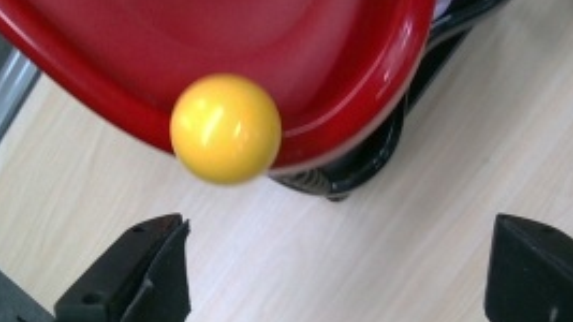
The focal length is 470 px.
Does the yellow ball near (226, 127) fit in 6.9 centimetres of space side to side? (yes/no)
yes

